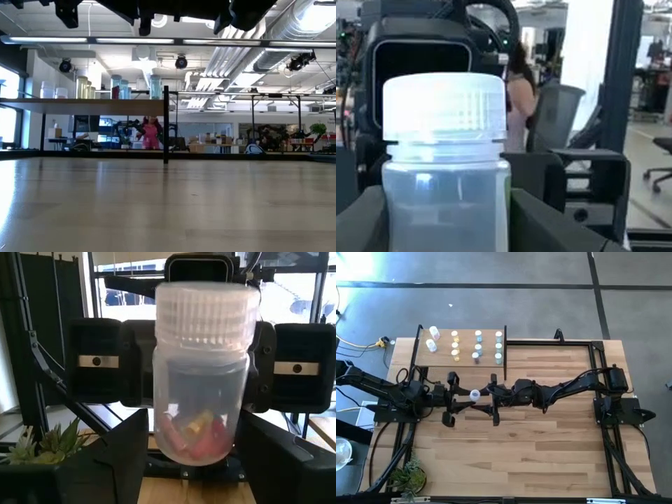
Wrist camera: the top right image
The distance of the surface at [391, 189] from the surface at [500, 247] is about 0.029 m.
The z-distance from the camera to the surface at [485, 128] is 0.096 m.
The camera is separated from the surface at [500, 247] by 0.096 m.
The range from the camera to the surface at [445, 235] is 0.092 m.
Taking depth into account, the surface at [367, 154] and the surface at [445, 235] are 0.079 m apart.
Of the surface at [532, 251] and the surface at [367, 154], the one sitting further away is the surface at [367, 154].
